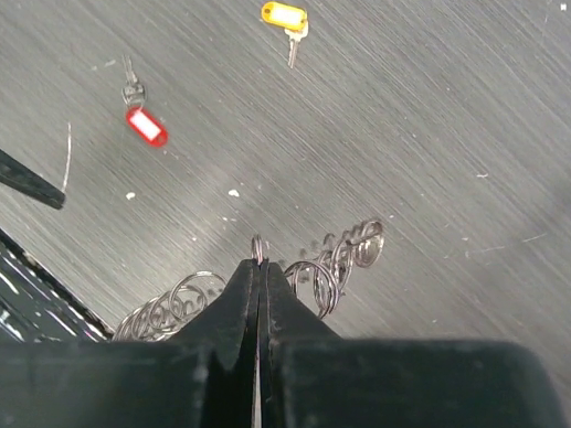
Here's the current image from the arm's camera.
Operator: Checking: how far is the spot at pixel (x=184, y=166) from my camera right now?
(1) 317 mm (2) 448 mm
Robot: (2) 448 mm
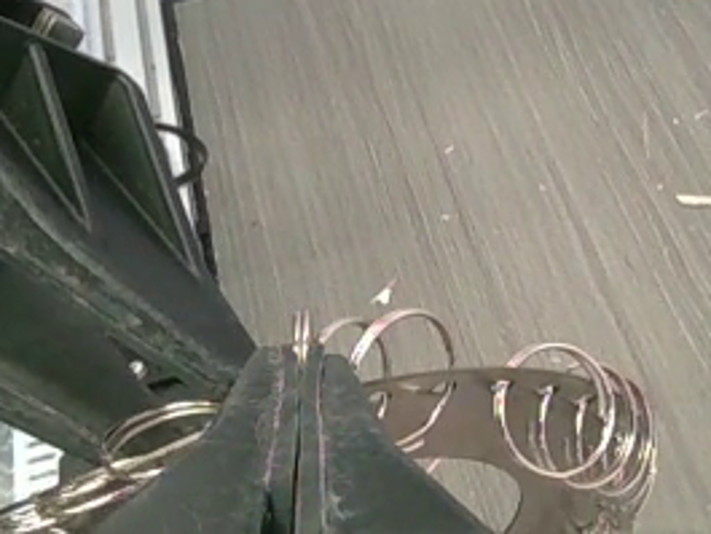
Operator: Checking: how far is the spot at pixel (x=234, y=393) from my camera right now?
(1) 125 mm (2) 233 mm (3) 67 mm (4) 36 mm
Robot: (1) 125 mm
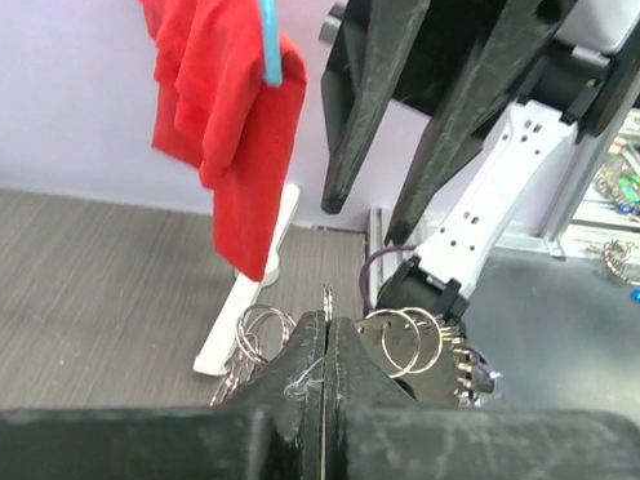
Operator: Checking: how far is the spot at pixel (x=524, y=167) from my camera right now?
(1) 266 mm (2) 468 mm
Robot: (2) 468 mm
